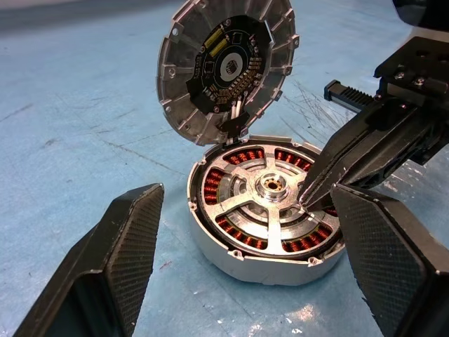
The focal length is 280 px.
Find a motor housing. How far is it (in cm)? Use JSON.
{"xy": [235, 260], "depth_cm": 12.3}
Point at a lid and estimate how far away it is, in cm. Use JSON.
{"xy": [225, 67], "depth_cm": 14.2}
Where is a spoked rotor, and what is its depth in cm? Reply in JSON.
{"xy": [271, 216], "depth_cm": 13.6}
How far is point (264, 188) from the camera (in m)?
0.144
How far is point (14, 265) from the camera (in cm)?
14.2
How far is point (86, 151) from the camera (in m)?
0.206
